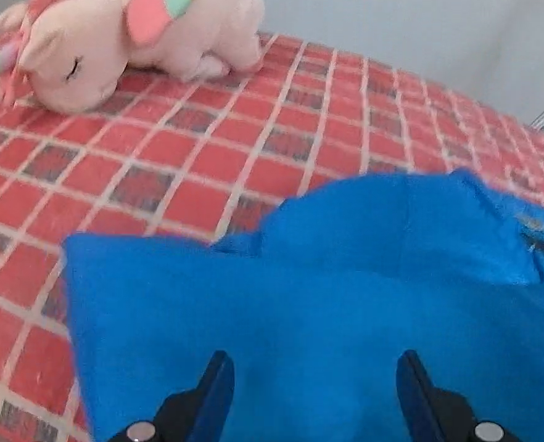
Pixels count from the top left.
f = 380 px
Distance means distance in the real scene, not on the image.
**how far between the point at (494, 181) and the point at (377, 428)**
34.2 centimeters

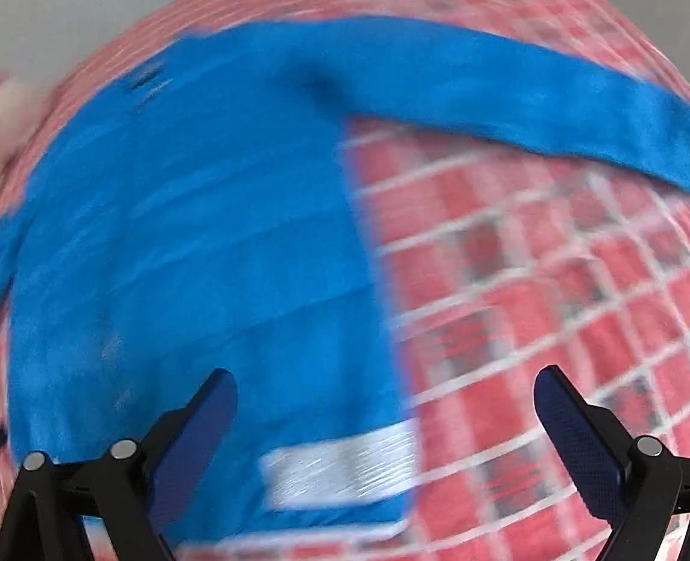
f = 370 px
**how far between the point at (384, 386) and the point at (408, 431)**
2.9 centimeters

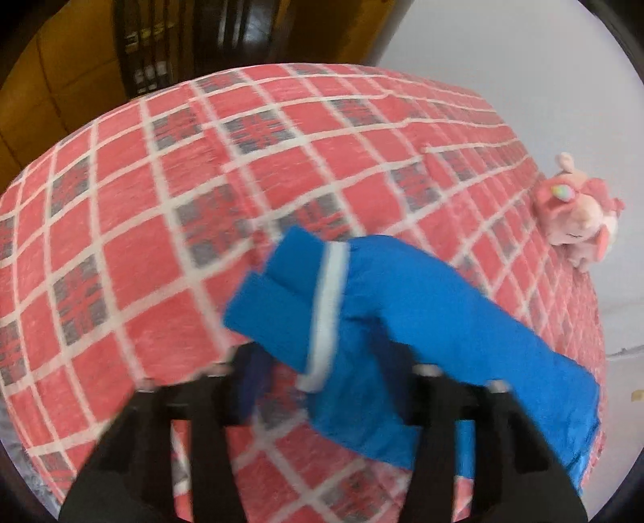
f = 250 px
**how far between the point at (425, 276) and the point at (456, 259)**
7.2 centimeters

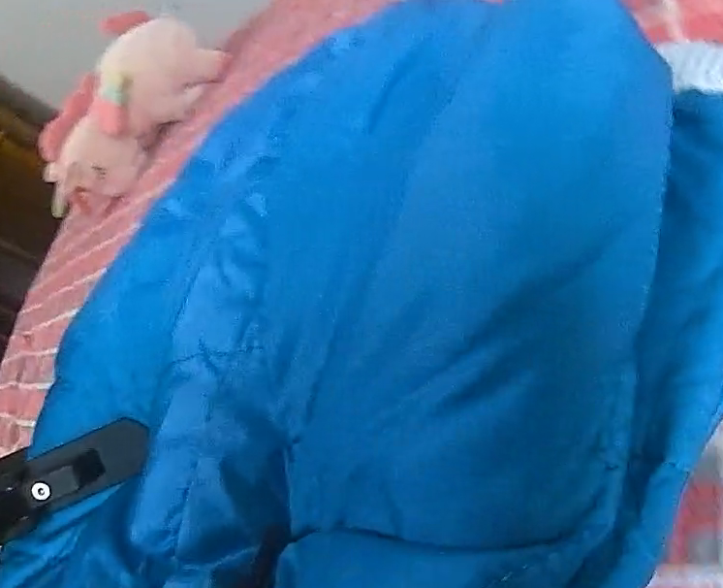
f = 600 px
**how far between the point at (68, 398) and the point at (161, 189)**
52.9 centimeters

